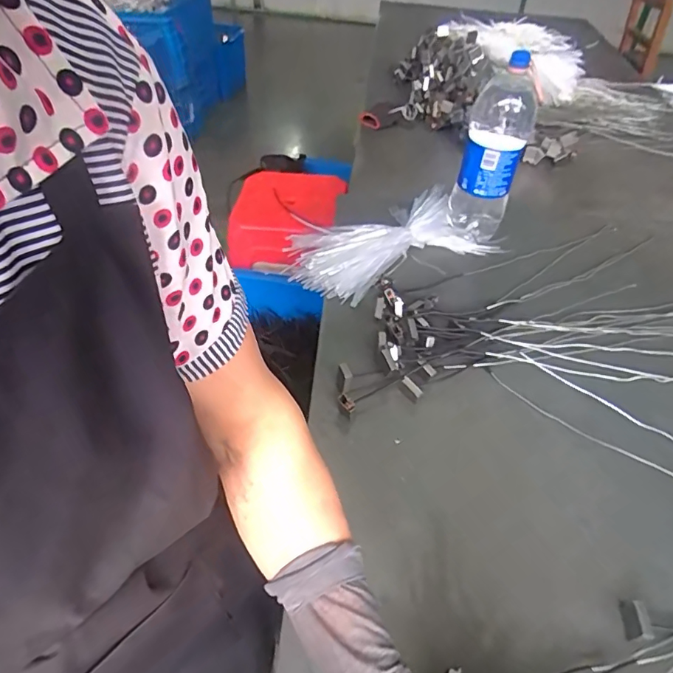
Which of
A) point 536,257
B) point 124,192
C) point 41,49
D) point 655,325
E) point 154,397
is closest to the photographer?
point 41,49

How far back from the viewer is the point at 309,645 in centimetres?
35.2

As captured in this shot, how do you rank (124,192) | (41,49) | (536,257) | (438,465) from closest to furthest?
(41,49) → (124,192) → (438,465) → (536,257)

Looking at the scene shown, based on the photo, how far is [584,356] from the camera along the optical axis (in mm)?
760

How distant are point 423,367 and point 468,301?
0.593 ft

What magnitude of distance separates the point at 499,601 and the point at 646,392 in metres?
0.396

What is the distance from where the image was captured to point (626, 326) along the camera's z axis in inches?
32.33

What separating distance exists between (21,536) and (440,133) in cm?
141.2

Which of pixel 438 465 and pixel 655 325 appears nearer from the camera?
pixel 438 465

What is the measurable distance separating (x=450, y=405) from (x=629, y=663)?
1.063 feet

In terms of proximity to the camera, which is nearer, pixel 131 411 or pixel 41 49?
pixel 41 49

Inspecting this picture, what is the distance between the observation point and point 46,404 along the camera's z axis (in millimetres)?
199

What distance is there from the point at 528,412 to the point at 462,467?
148 millimetres

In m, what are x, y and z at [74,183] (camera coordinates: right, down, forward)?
(-0.107, -0.063, 0.203)

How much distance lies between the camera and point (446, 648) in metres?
0.487

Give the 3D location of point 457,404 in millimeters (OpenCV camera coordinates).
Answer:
(165, 94, 679)

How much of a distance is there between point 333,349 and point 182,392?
0.506 meters

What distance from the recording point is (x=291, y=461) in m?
0.376

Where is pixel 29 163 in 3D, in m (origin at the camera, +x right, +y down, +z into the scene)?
(-0.114, -0.064, 0.183)

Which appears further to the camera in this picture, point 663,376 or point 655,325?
point 655,325

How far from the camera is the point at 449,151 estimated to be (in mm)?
1374

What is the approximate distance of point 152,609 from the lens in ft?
1.141

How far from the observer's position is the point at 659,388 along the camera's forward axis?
72.5 centimetres
